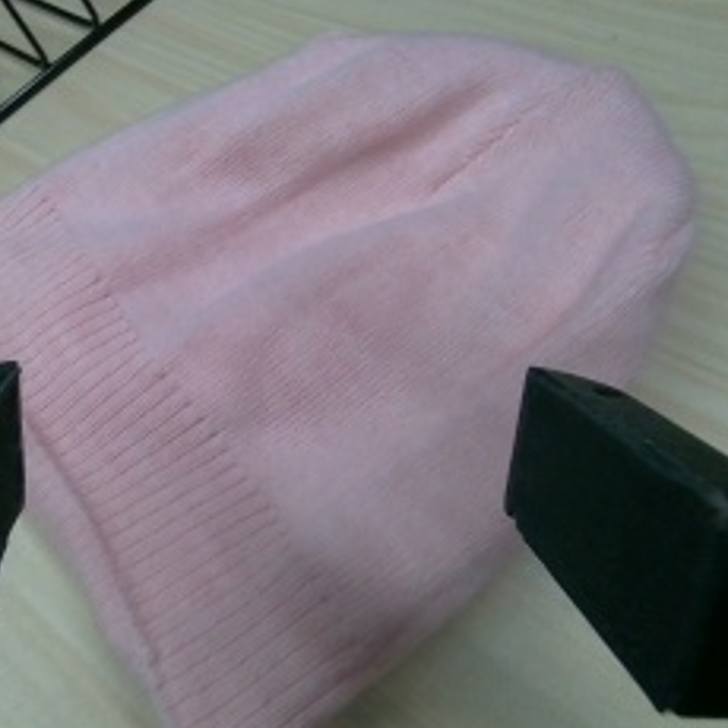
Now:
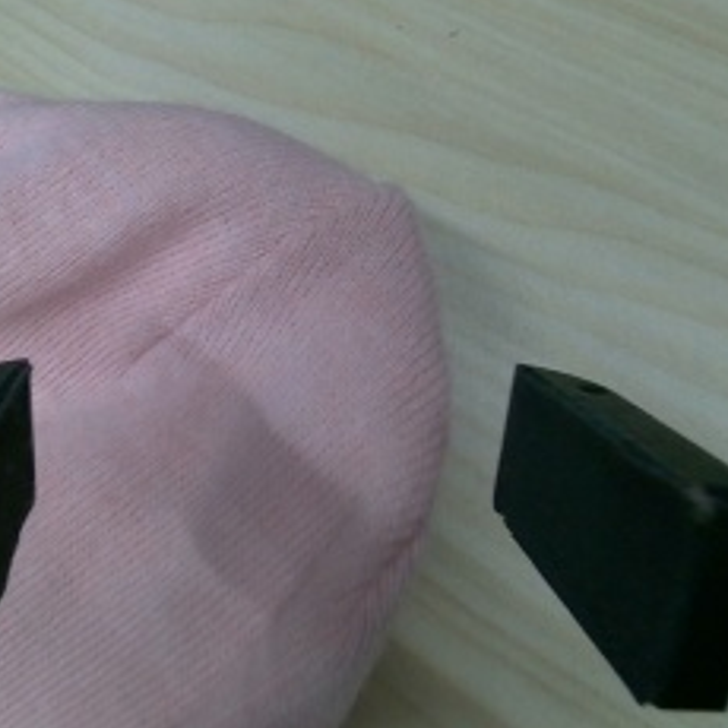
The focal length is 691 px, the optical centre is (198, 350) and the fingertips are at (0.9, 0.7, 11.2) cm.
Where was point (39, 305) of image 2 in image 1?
[380, 136]
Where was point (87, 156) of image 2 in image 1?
[411, 55]
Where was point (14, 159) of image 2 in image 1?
[361, 57]
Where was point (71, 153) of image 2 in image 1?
[400, 53]
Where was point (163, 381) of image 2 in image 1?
[462, 195]
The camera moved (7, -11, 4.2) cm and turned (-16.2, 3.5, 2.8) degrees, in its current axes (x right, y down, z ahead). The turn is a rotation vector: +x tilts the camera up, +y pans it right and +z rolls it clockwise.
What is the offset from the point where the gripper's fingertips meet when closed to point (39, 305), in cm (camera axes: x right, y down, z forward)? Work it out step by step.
In image 1: (380, 136)
Lens distortion: small
Corrected for the turn = (380, 136) rotated by (16.2, -3.5, -2.8) degrees = (341, -110)
Shift in y = -110 − 305 = -415 px
Pixels from centre = -110 − 350 = -460 px
Depth = (focal length × move down − pixels from centre × move ahead) ÷ shift = (691 × (-11) − (-460) × 4.2) ÷ (-415) = (-7601 − (-1932)) ÷ (-415) = -5669 ÷ (-415) = 13.7 cm
Right of the camera = (x − centre x) × depth ÷ focal length = (39 − 198) × 13.7 ÷ 691 = -3.2 cm
Down from the camera = (y − centre y) × depth ÷ focal length = (305 − 350) × 13.7 ÷ 691 = -0.9 cm
Offset = (right, down, depth) − fingertips = (-3.2, -0.9, 13.7) − (0.9, 0.7, 11.2) = (-4.1, -1.6, 2.5) cm
Between the fingers? no
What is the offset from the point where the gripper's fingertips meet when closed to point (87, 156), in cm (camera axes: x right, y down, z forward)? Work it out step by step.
In image 1: (411, 55)
Lens distortion: small
Corrected for the turn = (411, 55) rotated by (16.2, -3.5, -2.8) degrees = (378, -219)
Shift in y = -219 − 156 = -375 px
Pixels from centre = -219 − 350 = -569 px
Depth = (focal length × move down − pixels from centre × move ahead) ÷ shift = (691 × (-11) − (-569) × 4.2) ÷ (-375) = (-7601 − (-2389.8)) ÷ (-375) = -5211.2 ÷ (-375) = 13.9 cm
Right of the camera = (x − centre x) × depth ÷ focal length = (87 − 198) × 13.9 ÷ 691 = -2.2 cm
Down from the camera = (y − centre y) × depth ÷ focal length = (156 − 350) × 13.9 ÷ 691 = -3.9 cm
Offset = (right, down, depth) − fingertips = (-2.2, -3.9, 13.9) − (0.9, 0.7, 11.2) = (-3.1, -4.6, 2.7) cm
Between the fingers? no
